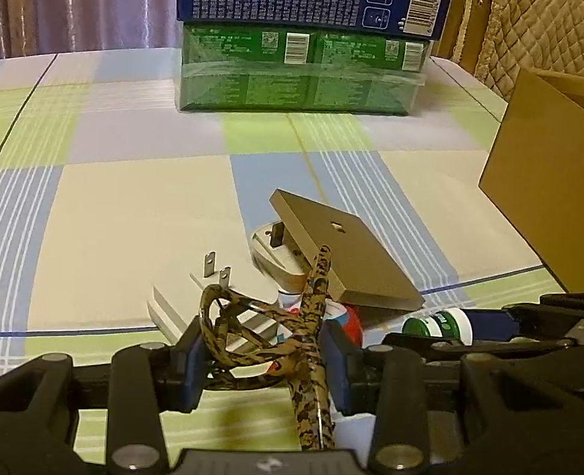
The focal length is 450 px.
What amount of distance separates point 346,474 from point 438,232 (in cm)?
31.6

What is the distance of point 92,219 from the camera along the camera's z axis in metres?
0.304

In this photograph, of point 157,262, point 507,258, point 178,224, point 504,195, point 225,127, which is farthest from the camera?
point 225,127

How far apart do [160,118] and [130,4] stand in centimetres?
101.3

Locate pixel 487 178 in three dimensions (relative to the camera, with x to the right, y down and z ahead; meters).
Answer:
(0.187, -0.054, 0.399)

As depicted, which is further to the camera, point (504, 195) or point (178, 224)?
point (504, 195)

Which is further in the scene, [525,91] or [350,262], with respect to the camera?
[525,91]

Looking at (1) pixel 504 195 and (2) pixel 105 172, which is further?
(1) pixel 504 195

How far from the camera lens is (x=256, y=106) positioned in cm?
44.9

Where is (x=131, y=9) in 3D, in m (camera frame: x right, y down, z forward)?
(-0.483, -0.688, 1.182)

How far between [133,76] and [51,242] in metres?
0.286

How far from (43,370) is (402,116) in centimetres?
48.5

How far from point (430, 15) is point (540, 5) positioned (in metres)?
0.397

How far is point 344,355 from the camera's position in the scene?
0.113 meters

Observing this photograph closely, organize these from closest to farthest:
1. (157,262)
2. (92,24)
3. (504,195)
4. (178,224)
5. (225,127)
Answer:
1. (157,262)
2. (178,224)
3. (504,195)
4. (225,127)
5. (92,24)

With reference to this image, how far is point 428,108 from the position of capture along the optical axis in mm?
534

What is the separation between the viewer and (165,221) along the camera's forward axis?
1.035 ft

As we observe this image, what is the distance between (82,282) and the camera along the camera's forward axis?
262 millimetres

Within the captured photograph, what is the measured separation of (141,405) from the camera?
0.075 metres

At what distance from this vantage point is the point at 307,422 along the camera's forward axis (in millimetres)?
131

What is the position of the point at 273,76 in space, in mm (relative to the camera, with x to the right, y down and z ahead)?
(-17, -160, 428)

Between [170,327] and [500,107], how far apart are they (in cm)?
56.8

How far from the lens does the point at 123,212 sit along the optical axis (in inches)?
12.43
